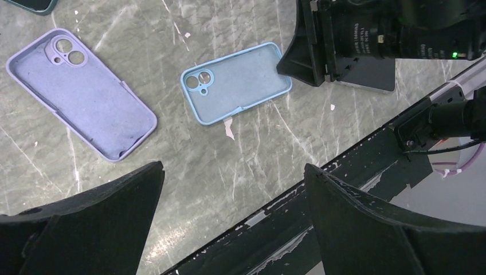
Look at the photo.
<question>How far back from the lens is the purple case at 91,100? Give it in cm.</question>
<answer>approximately 28.3cm</answer>
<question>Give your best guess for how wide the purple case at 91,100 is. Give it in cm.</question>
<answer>approximately 7.7cm</answer>
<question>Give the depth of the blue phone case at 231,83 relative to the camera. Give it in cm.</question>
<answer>approximately 34.3cm</answer>
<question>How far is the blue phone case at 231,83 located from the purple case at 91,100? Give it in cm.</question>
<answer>approximately 17.3cm</answer>
